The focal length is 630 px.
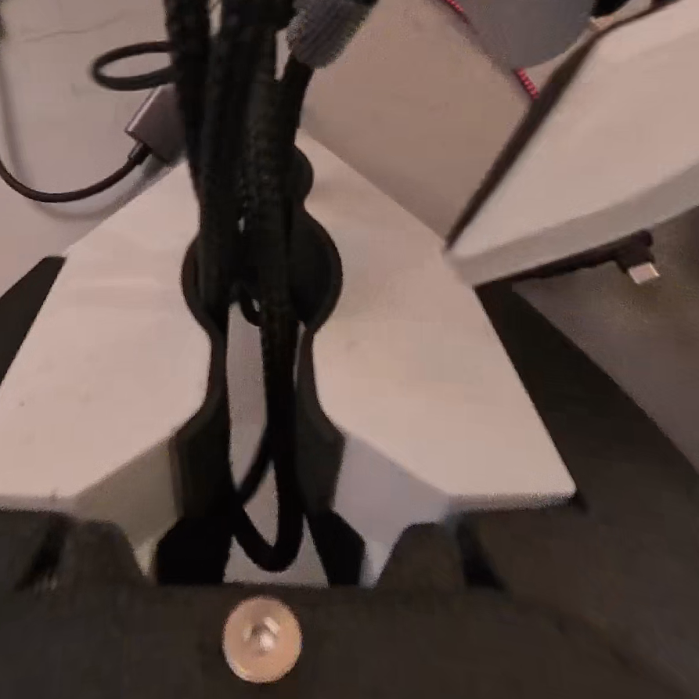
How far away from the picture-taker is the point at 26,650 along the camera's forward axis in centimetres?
5.3

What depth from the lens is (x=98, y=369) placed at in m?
0.076

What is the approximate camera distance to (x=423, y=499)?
0.232 ft

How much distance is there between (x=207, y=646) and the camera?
0.055m

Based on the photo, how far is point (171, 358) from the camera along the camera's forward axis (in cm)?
7.8

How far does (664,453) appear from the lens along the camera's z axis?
0.251 ft

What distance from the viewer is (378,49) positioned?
26.3cm
